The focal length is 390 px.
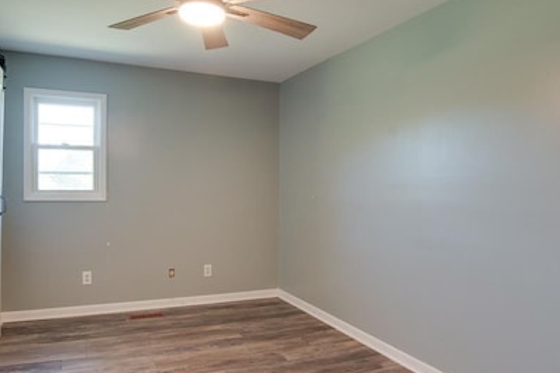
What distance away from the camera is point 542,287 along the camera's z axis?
2.20 metres

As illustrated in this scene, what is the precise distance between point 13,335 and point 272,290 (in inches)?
105

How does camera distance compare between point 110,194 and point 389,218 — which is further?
point 110,194

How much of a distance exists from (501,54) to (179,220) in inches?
125

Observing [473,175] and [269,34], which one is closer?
[473,175]

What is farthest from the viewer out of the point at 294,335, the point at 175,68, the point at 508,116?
the point at 175,68

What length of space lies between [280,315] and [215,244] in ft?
3.48

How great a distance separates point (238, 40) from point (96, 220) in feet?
7.32

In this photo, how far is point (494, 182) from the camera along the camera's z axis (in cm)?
244

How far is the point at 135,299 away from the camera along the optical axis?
155 inches

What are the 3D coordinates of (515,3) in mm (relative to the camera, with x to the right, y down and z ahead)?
(1307, -1025, 2356)

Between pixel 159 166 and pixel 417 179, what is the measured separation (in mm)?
2554

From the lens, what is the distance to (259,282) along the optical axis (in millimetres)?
4598

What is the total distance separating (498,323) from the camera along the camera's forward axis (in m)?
2.40

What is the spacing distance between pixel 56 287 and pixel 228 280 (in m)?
1.78

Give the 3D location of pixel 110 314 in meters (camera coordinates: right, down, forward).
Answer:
(-1.70, 1.28, 3.73)

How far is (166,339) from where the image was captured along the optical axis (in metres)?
3.20

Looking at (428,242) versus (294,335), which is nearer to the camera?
(428,242)

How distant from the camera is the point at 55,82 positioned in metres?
3.61

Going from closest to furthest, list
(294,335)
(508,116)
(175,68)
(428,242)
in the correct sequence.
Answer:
1. (508,116)
2. (428,242)
3. (294,335)
4. (175,68)

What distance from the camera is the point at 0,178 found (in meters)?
3.08

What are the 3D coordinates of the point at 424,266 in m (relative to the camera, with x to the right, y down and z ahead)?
(1.00, 0.57, 2.87)

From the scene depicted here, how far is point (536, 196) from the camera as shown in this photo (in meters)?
2.23
